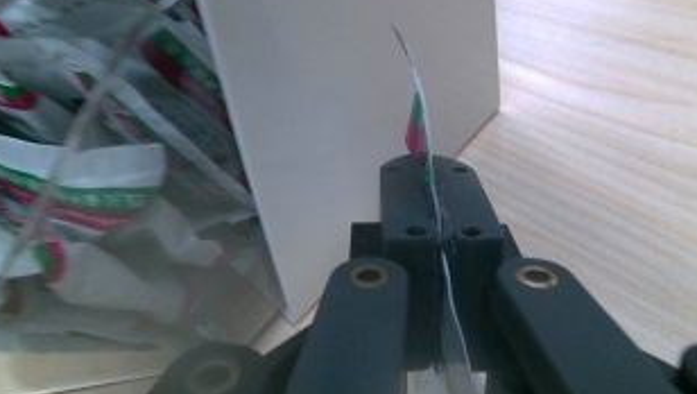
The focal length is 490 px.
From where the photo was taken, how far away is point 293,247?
0.158 m

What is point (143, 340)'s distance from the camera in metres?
0.150

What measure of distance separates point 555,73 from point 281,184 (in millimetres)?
146

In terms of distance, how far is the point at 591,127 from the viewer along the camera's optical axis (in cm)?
19.4

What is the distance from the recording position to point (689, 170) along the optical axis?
172 mm

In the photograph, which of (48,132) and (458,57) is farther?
(458,57)

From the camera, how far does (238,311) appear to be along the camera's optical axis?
171mm

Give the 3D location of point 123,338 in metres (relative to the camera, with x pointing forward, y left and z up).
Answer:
(0.145, 0.063, -0.040)

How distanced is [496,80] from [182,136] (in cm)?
13.3

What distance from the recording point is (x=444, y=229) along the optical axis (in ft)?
0.274

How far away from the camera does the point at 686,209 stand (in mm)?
165

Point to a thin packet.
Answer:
[419,123]

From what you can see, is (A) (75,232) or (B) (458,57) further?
(B) (458,57)

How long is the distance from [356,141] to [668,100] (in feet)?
0.444

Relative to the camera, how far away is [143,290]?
14.1cm

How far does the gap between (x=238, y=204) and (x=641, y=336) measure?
0.128 metres

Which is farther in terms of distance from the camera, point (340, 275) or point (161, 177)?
point (161, 177)

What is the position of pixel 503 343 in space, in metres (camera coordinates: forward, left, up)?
(0.074, -0.023, -0.022)
